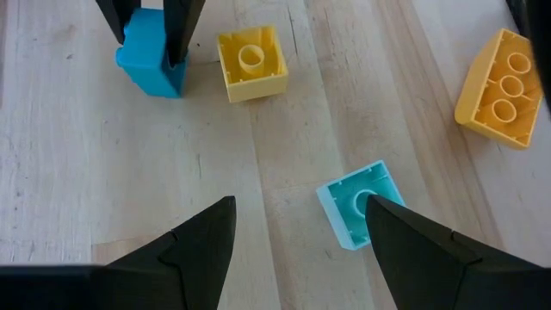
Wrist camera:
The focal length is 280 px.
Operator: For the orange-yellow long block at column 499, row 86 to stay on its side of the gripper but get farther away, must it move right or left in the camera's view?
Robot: right
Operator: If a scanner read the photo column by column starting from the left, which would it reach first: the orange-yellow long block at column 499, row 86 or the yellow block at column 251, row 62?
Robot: the yellow block
